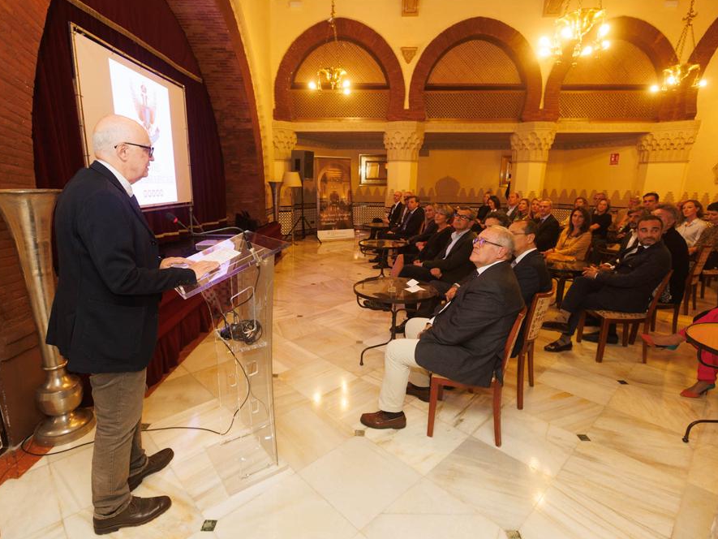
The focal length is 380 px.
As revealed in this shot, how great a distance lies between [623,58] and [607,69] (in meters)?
0.37

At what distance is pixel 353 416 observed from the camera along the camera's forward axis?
2.66 meters

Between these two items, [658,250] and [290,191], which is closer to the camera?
[658,250]

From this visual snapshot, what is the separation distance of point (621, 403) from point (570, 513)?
1357 millimetres

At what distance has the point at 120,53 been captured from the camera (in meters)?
4.02

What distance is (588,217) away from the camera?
4.93 meters

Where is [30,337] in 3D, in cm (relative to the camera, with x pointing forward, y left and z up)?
(229, 206, -42)

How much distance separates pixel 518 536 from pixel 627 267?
287 cm

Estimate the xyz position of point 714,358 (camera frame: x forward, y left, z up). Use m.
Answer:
(3.00, -2.68, -0.67)

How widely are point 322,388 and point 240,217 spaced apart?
5.03 metres

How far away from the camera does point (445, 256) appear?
419cm

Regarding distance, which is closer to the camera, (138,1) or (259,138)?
(138,1)

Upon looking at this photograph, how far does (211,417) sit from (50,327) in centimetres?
131

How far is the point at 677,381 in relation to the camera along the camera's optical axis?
326 cm

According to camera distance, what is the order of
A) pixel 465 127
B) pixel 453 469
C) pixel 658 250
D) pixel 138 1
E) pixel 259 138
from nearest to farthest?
pixel 453 469 → pixel 658 250 → pixel 138 1 → pixel 259 138 → pixel 465 127

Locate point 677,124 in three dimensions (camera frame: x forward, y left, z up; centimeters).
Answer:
(881, -708, 322)

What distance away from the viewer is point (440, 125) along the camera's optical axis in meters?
9.49

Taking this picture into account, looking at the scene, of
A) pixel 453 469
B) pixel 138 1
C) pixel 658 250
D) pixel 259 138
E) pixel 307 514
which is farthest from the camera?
pixel 259 138

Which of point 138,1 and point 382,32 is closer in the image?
point 138,1

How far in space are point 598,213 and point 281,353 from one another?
5812 millimetres

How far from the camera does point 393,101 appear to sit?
9.15m

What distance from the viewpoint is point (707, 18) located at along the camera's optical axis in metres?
8.33

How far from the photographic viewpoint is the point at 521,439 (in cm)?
247
